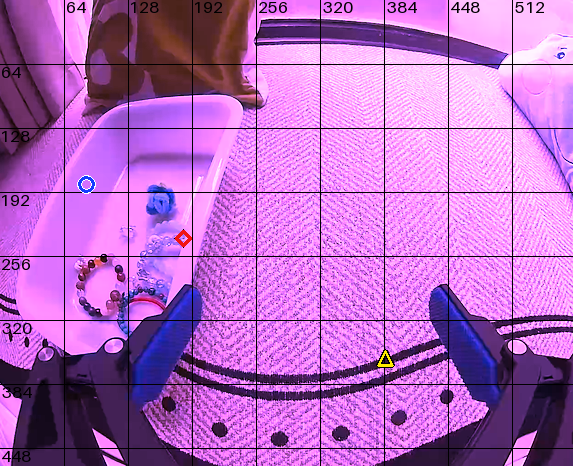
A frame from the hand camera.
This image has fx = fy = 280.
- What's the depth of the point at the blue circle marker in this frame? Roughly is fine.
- 278 millimeters.
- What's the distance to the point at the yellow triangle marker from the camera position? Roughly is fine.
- 212 millimeters.
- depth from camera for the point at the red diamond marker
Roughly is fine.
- 277 millimeters.
